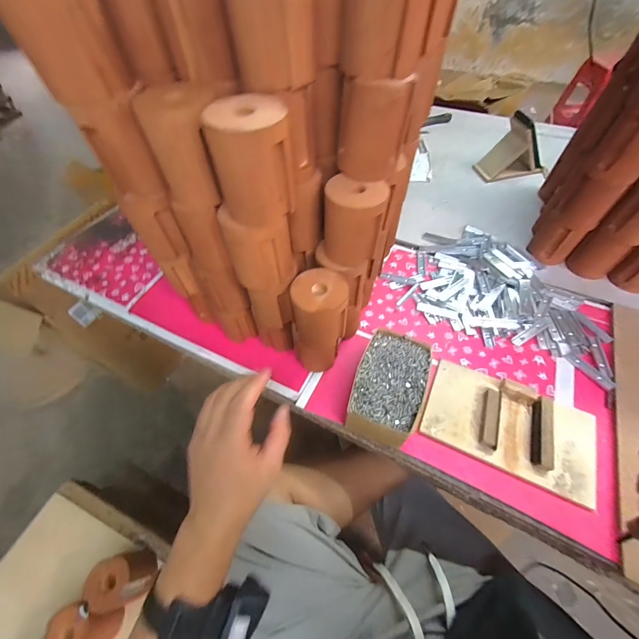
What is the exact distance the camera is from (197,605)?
0.266m

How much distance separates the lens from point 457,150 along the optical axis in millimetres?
899

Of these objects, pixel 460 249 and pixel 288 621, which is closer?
pixel 288 621

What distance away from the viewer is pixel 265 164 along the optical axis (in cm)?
28.0

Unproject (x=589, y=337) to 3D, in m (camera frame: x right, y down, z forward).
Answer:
(0.500, 0.033, 0.555)

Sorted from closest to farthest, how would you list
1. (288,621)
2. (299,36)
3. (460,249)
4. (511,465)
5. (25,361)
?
(299,36), (288,621), (511,465), (460,249), (25,361)

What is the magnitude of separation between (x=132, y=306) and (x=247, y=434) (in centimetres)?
48.6

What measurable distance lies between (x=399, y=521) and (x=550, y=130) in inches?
49.34

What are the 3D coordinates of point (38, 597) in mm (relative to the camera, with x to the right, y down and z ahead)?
(-541, 535, 577)

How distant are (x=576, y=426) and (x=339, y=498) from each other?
39.8 cm

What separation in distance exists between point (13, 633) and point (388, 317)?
0.920m

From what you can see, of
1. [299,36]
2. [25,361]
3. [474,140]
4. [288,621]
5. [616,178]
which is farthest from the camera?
[25,361]

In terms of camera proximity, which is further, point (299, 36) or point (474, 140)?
point (474, 140)

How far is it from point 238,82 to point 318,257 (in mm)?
220

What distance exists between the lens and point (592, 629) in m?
0.779

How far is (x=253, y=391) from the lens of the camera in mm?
308

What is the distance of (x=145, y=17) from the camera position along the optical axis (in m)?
0.295

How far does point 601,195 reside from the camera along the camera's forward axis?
52.0 centimetres

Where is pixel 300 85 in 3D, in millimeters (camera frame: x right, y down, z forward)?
(-19, -236, 303)

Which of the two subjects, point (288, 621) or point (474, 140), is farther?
point (474, 140)

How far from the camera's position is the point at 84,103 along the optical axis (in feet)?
0.946

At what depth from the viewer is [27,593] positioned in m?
0.580

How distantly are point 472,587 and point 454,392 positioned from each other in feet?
0.886
